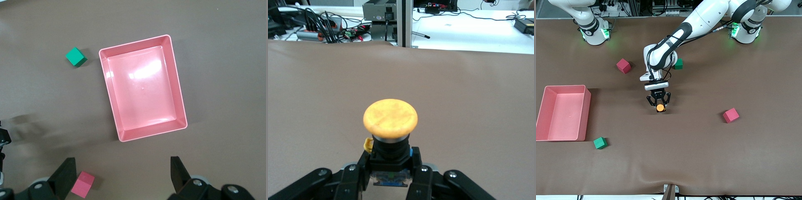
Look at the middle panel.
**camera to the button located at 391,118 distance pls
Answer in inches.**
~4.1 in.

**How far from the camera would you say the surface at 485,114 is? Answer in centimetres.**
~29.0 cm.

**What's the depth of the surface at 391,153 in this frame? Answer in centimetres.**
~11.5 cm.

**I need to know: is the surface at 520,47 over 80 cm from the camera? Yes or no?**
No.

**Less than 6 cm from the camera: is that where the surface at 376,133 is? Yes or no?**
No.

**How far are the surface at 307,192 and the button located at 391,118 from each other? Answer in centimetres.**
~6.4 cm.

